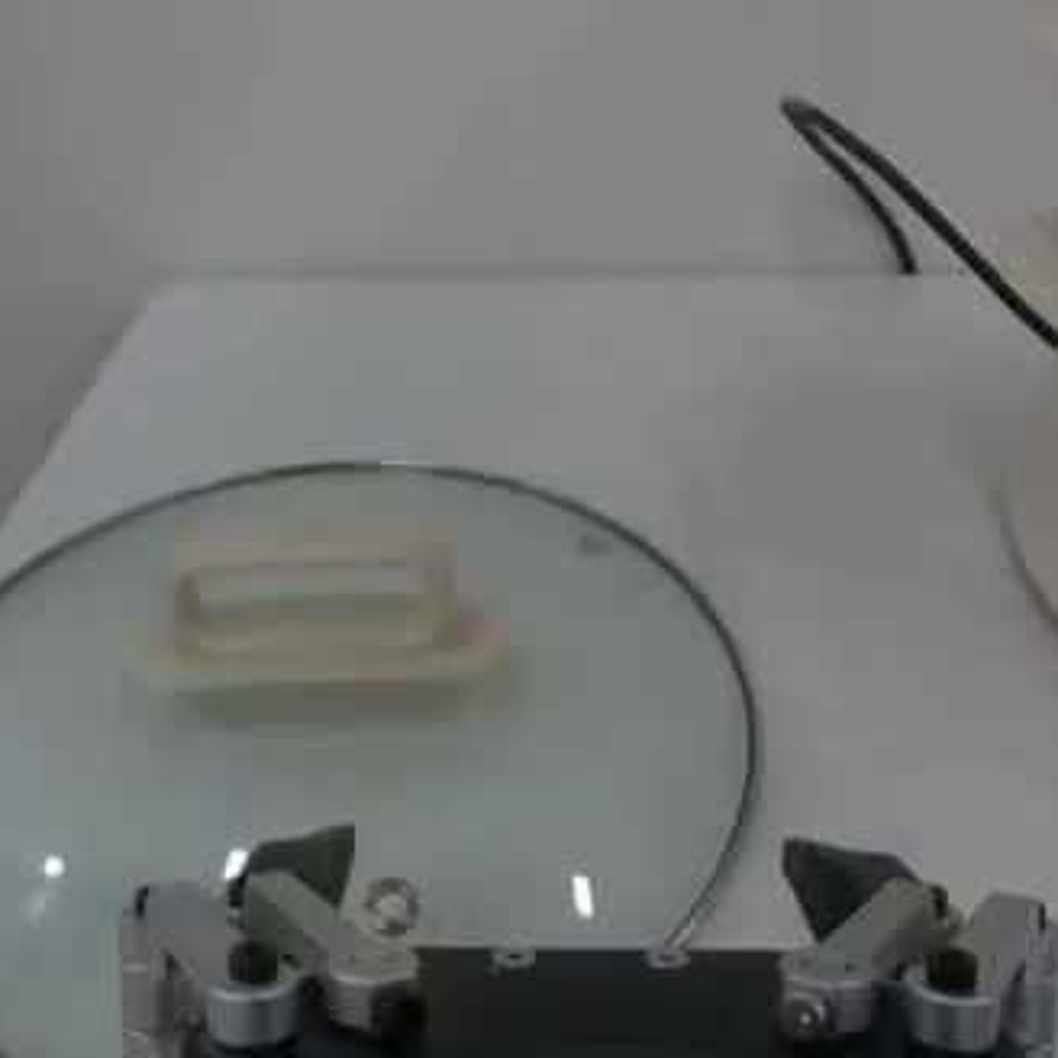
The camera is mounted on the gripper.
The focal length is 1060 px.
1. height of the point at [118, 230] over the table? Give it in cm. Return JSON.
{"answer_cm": 3}
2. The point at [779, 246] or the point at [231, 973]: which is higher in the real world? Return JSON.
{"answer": "point at [231, 973]"}
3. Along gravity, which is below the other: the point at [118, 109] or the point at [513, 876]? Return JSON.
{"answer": "point at [513, 876]"}
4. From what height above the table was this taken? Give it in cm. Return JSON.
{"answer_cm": 25}
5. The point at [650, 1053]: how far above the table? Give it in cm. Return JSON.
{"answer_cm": 14}
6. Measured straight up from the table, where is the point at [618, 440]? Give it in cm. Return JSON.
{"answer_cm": 0}
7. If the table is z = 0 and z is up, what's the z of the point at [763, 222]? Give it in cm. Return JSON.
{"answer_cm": 3}
